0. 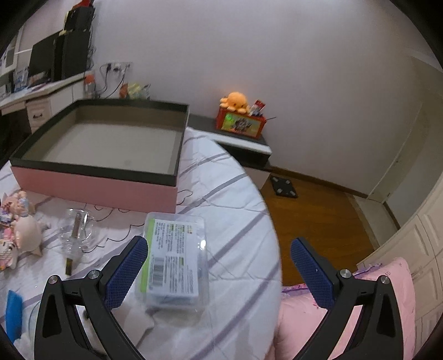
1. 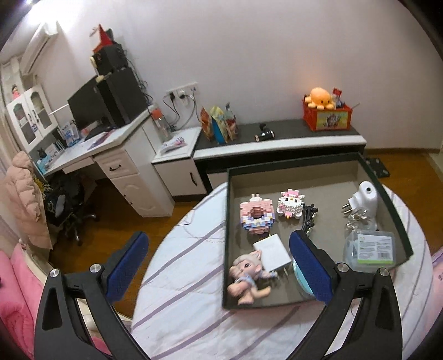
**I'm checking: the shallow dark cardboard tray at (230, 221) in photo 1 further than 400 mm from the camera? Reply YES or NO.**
NO

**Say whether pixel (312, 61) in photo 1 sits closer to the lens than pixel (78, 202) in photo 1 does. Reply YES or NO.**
YES

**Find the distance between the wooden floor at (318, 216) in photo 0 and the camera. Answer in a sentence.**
It's 1401 mm away.

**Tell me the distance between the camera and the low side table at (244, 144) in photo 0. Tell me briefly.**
1075 mm.

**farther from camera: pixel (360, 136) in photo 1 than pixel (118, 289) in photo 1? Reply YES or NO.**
YES

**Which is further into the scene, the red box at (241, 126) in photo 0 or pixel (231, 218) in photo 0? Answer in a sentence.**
The red box at (241, 126) in photo 0 is the farther one.

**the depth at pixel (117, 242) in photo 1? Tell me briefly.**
Looks like 1212 mm.

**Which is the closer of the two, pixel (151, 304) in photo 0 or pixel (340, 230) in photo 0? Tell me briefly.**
Pixel (151, 304) in photo 0, by the look of it.

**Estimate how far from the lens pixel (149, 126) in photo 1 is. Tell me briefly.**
1106 mm.

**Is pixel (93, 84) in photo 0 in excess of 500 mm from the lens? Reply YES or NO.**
YES

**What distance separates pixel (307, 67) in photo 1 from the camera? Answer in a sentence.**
It's 857 mm away.

